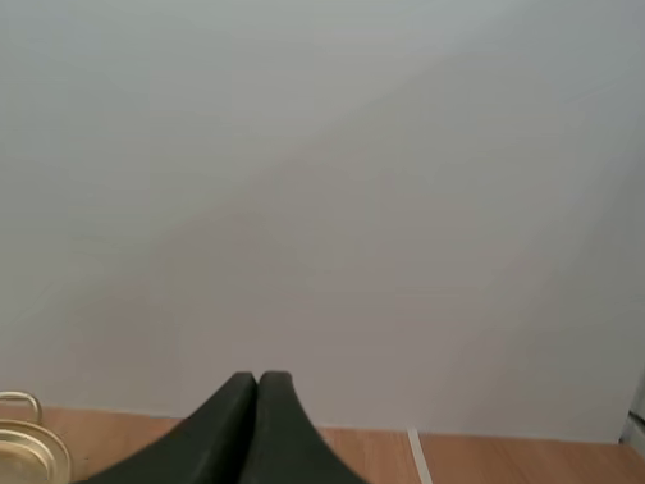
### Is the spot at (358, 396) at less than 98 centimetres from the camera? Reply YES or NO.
YES

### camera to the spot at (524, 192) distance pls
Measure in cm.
Approximately 50.1 centimetres

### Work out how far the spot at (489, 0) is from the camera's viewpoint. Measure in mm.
Approximately 447 millimetres

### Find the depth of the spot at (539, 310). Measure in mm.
Approximately 542 millimetres

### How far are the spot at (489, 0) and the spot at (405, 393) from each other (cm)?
Approximately 41.4 centimetres

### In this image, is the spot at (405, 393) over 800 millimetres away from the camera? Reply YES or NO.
NO

